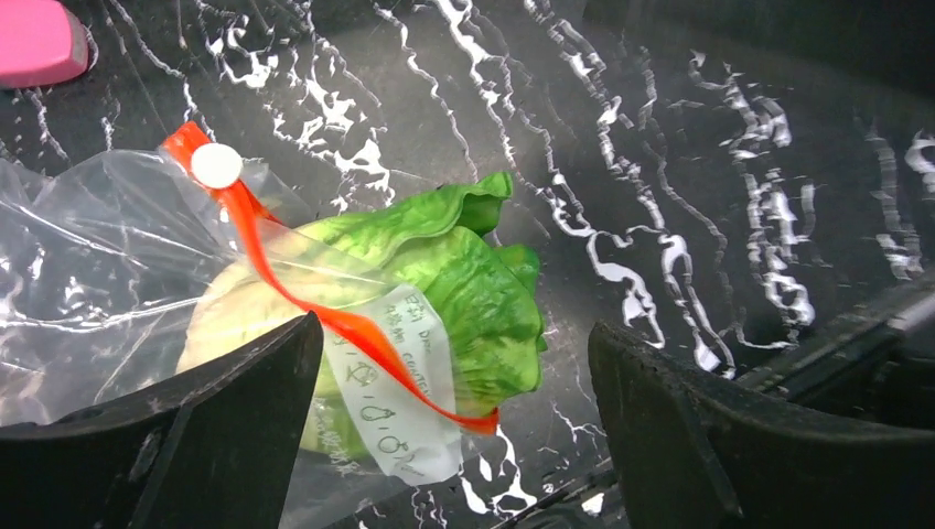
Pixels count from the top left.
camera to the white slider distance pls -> 16.9cm
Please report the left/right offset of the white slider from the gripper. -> left: 8.5cm
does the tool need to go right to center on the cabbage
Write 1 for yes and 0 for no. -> 0
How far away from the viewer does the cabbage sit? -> 19.6cm
